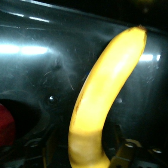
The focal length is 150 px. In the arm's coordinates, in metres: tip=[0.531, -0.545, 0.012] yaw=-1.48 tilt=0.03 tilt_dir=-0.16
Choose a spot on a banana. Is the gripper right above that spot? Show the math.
Banana: pixel (104, 98)
Going straight down, the gripper lands at: (85, 136)
Error right in the picture: about 0.020 m
Error up in the picture: about 0.047 m
Picture right, in the arm's axes = (cos(yaw), sin(yaw)) = (cos(-1.48), sin(-1.48)) = (0.091, -0.996)
Picture up, in the arm's axes = (-sin(yaw), cos(yaw)) = (0.996, 0.091)
Move = error right * picture right + error up * picture up = 0.020 * (0.091, -0.996) + 0.047 * (0.996, 0.091) = (0.049, -0.016) m
Goal = tip + move = (0.531, -0.545) + (0.049, -0.016) = (0.580, -0.561) m
Length of the move = sqrt(0.049^2 + (-0.016)^2) = 0.052 m
Lined up (within 0.02 m)? 0.052 >= 0.02, so no
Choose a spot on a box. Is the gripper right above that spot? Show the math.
Box: pixel (30, 64)
Going straight down, the gripper lands at: (85, 136)
Error right in the picture: about -0.064 m
Error up in the picture: about 0.082 m
Picture right, in the arm's axes = (cos(yaw), sin(yaw)) = (cos(-1.48), sin(-1.48)) = (0.091, -0.996)
Picture up, in the arm's axes = (-sin(yaw), cos(yaw)) = (0.996, 0.091)
Move = error right * picture right + error up * picture up = -0.064 * (0.091, -0.996) + 0.082 * (0.996, 0.091) = (0.076, 0.071) m
Goal = tip + move = (0.531, -0.545) + (0.076, 0.071) = (0.607, -0.474) m
Length of the move = sqrt(0.076^2 + 0.071^2) = 0.104 m
Lined up (within 0.02 m)? 0.104 >= 0.02, so no
